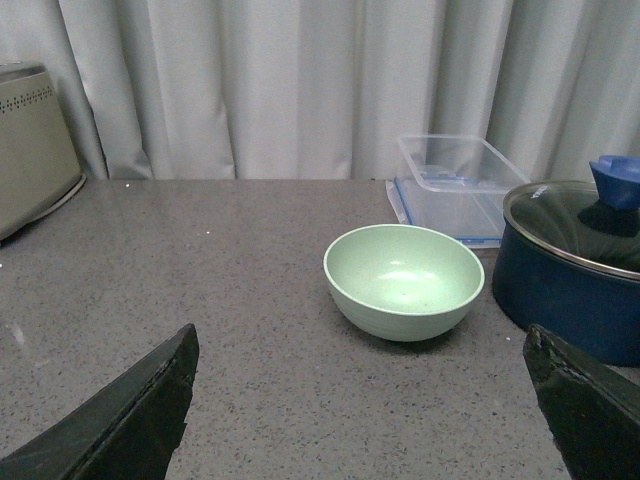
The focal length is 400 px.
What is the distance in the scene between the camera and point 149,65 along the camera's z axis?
58.9cm

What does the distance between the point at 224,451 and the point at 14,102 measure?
0.509 meters

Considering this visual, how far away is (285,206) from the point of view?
1.942 ft

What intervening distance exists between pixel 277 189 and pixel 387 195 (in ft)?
0.582

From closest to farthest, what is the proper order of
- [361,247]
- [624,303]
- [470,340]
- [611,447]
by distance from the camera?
[611,447]
[624,303]
[470,340]
[361,247]

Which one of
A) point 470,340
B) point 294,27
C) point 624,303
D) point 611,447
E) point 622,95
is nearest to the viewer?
point 611,447

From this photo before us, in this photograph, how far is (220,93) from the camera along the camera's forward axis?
60.0 cm

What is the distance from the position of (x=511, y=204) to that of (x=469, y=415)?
19.9 cm

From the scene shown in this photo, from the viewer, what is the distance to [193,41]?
0.552m

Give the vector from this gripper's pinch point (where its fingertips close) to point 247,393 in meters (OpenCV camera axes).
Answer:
(-0.064, 0.091, 0.202)

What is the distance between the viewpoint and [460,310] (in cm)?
30.2

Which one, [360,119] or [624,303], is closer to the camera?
[624,303]

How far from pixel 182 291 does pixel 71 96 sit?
405 mm

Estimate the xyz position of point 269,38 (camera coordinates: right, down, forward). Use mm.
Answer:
(-71, -289, 554)

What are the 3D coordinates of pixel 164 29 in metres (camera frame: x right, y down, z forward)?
(-0.213, -0.295, 0.539)

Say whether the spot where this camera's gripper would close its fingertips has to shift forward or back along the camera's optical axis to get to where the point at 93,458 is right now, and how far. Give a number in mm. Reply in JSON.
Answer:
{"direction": "back", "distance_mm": 38}

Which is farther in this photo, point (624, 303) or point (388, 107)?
point (388, 107)

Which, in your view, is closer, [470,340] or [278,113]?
[470,340]

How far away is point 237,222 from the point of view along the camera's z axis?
54.9 centimetres

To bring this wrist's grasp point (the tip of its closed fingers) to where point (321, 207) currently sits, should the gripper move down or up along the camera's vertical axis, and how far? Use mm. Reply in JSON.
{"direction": "up", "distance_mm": 78}

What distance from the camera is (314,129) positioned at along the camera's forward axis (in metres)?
0.629

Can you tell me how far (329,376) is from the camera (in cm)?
31.6

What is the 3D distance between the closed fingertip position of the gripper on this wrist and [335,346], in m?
0.252

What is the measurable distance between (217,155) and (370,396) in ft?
1.582

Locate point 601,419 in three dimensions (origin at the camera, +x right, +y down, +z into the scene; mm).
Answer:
(54, 33, 75)

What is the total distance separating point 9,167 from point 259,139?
13.07 inches

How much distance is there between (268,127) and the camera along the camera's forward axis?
2.053ft
